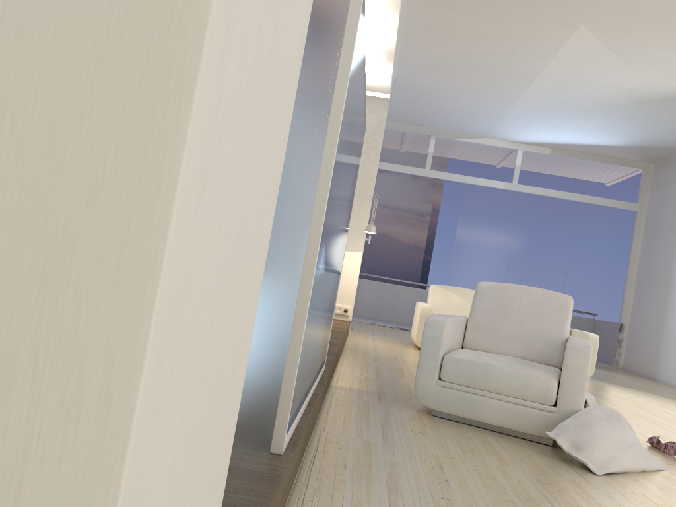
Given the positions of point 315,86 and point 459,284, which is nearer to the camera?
point 315,86

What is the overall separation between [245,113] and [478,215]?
33.2 ft

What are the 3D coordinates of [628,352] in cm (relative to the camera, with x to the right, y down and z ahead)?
(489, 167, 986)

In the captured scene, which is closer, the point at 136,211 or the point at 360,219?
the point at 136,211

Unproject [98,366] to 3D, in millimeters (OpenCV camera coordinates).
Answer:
(-149, 70, 363)

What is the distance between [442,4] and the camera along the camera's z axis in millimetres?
5889

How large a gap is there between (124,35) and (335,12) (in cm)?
148

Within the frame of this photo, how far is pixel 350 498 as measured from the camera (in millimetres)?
1879

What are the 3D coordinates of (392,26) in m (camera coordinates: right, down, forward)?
(0.54, -2.24, 5.80)

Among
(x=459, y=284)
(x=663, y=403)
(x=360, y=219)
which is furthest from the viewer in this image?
(x=459, y=284)

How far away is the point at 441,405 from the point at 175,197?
3.20 metres

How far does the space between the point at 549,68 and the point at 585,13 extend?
138cm

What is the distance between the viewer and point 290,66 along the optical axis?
654 mm

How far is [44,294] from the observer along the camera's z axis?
1.21 feet

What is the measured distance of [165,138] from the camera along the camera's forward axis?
37 cm

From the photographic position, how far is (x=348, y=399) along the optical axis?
3.43m

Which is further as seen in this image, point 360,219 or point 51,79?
point 360,219

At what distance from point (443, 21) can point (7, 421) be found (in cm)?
656

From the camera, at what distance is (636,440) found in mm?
3046

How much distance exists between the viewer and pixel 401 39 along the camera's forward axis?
22.5 feet

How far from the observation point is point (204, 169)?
41cm

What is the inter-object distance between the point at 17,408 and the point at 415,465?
7.21ft

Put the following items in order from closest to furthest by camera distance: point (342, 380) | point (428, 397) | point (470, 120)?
point (428, 397)
point (342, 380)
point (470, 120)
